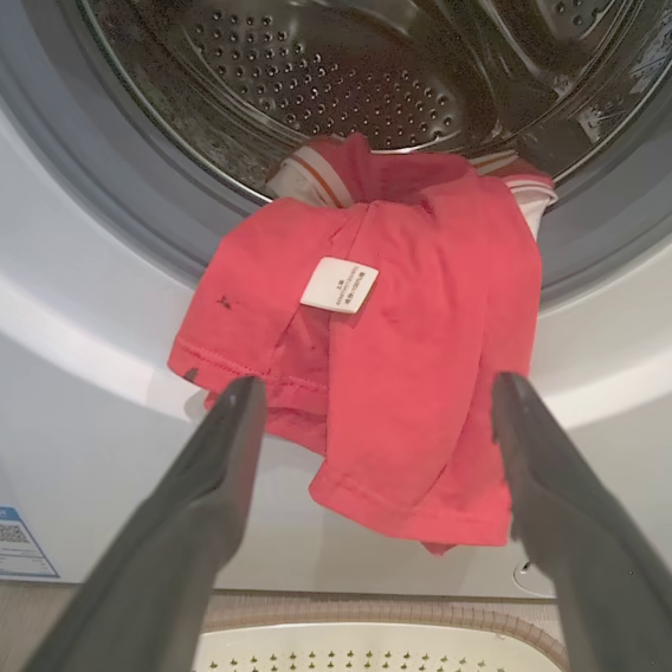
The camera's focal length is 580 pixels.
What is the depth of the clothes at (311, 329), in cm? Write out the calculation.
Physical span ≈ 16.7 cm
Opposite edges: (188, 307), (528, 368)
Apparent span = √((528 - 188)² + (368 - 307)²) = 345 px
Depth = focal length · physical span / apparent span = 580 · 16.7 / 345 = 28.1 cm
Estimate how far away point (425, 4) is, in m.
0.507
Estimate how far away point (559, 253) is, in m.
0.283
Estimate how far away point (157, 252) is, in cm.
27.5
